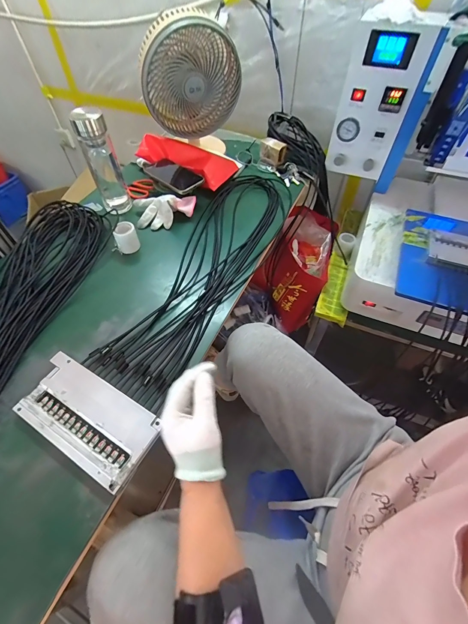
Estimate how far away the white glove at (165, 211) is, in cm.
67.0
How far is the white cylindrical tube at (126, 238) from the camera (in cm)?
61.5
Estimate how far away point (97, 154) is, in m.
0.597
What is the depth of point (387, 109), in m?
0.651
